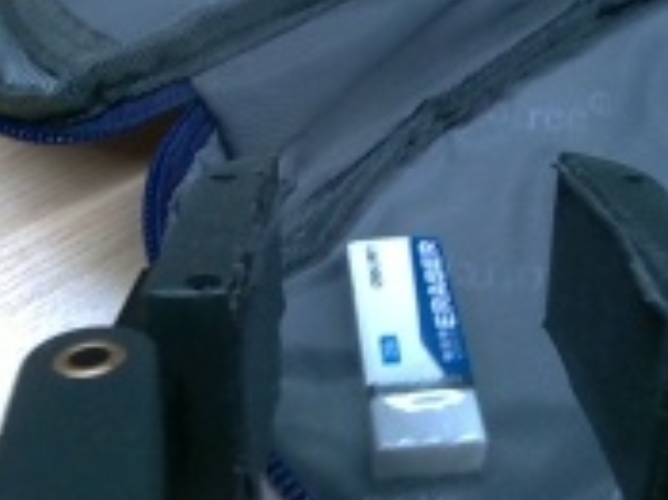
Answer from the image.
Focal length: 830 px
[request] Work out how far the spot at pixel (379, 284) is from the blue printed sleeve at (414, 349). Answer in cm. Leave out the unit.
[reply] 1.4
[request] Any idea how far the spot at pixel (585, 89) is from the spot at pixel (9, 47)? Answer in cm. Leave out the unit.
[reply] 12.4
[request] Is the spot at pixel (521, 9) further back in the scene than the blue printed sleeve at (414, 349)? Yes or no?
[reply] Yes.
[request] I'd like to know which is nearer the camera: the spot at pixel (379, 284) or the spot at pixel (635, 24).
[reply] spot at pixel (379, 284)
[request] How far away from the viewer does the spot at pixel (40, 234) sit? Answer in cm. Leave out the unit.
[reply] 17.7
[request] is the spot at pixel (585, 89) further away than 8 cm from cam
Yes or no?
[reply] Yes.
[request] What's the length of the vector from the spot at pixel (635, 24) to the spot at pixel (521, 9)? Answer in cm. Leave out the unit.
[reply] 3.1
